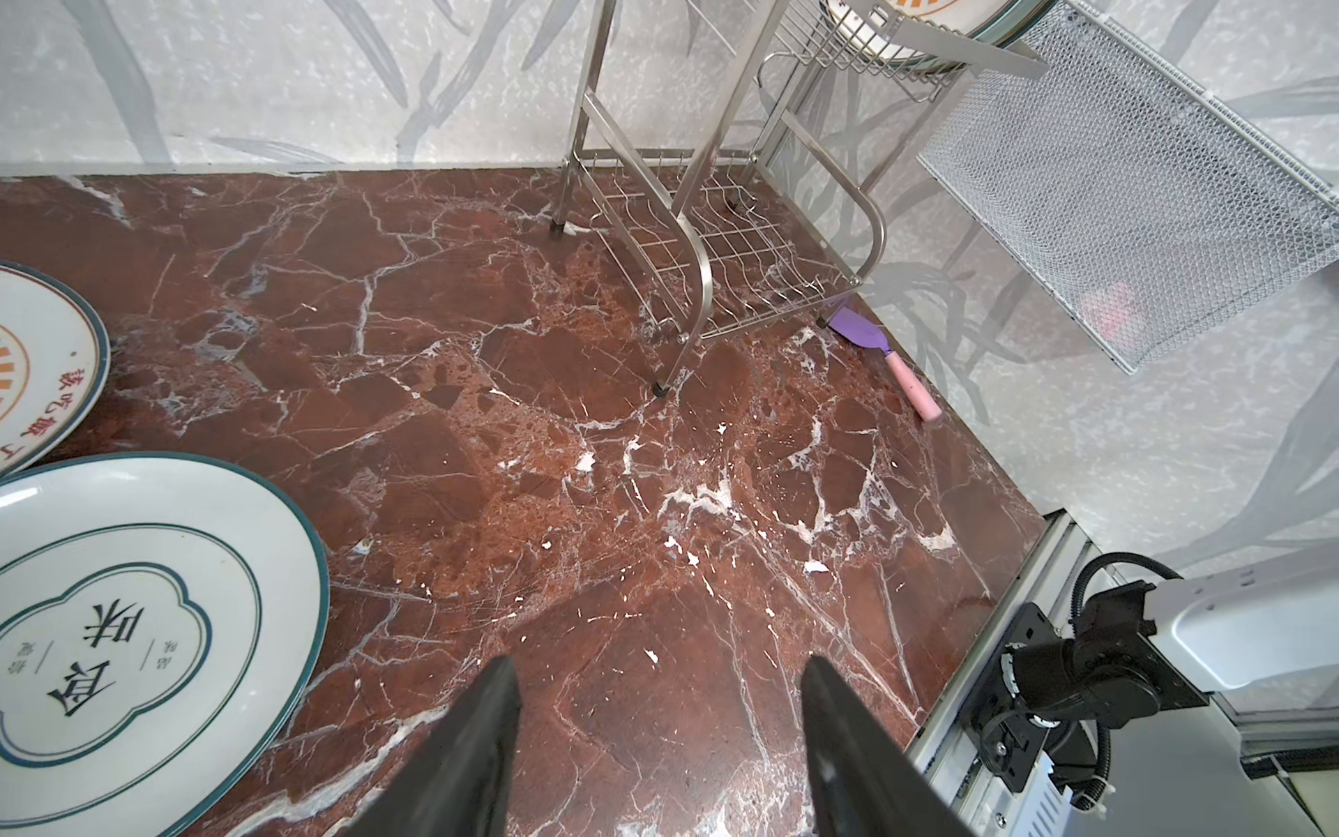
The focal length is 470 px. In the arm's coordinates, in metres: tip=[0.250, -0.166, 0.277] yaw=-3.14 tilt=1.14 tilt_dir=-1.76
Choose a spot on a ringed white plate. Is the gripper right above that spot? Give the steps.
Ringed white plate: pixel (164, 585)
Going straight down, the gripper lands at: (502, 758)
Gap right in the image ≈ -0.205 m
Gap up in the image ≈ 0.076 m
Image right, in the arm's axes = (cos(yaw), sin(yaw)) = (cos(-3.14), sin(-3.14)) = (-1.000, -0.002)
Image up, in the arm's axes = (-sin(yaw), cos(yaw)) = (0.002, -1.000)
Move = gap right · image right + gap up · image up = -0.205 · (-1.000, -0.002) + 0.076 · (0.002, -1.000) = (0.205, -0.076) m
Goal = tip + move = (0.250, -0.166) + (0.205, -0.076) = (0.455, -0.242) m
Length of the move = √(0.205² + (-0.076)²) = 0.219 m
Lined up (within 0.02 m)? 0.219 ≥ 0.02, so no
